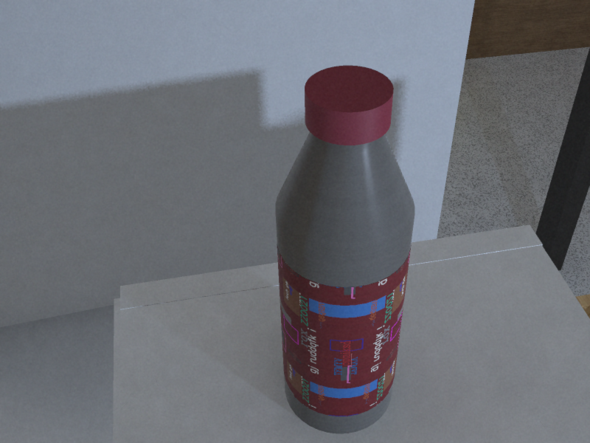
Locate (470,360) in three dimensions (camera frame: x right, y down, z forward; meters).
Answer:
(0.091, 0.072, 0.359)

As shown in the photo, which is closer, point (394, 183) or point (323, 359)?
point (394, 183)

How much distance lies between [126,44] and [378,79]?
1.279 ft

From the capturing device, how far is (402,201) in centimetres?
25.4

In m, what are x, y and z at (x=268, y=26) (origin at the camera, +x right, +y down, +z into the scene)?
(-0.023, -0.168, 0.596)

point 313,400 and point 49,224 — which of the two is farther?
point 49,224

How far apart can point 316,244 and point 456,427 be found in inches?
5.48

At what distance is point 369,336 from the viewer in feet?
0.928

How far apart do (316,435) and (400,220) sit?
0.130 metres

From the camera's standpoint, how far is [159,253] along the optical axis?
73.5cm

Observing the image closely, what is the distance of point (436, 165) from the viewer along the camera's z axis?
75.3 centimetres

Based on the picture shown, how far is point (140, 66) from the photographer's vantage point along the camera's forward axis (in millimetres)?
590

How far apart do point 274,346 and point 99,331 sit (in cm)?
42.5

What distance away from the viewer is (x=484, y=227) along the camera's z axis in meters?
1.988

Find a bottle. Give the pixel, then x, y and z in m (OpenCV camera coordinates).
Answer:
(343, 253), at (0.017, 0.012, 0.248)

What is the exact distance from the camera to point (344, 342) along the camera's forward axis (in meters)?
0.282

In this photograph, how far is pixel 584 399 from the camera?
0.340 meters

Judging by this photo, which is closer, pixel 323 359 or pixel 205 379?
pixel 323 359
